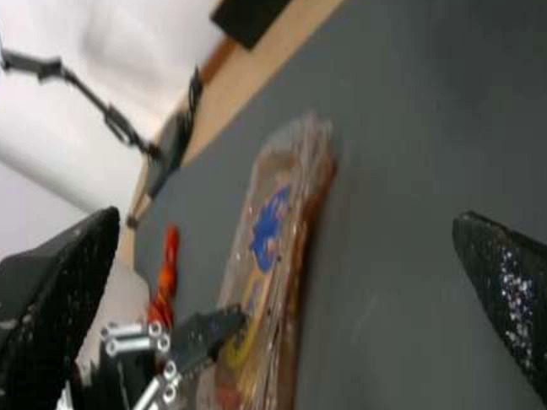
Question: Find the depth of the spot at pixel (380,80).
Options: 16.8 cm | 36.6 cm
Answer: 36.6 cm

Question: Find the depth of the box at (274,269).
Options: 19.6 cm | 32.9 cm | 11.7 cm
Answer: 32.9 cm

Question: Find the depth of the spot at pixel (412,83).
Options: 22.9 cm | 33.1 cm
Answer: 33.1 cm

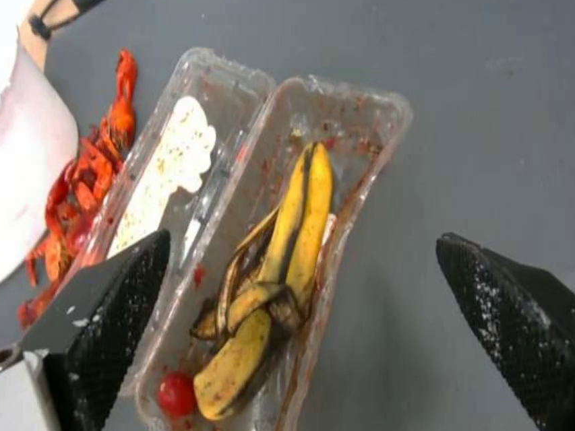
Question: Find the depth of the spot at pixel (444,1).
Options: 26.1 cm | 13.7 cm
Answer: 26.1 cm

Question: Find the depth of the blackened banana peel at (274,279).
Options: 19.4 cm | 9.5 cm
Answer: 19.4 cm

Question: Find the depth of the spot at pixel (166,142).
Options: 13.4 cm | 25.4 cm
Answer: 25.4 cm

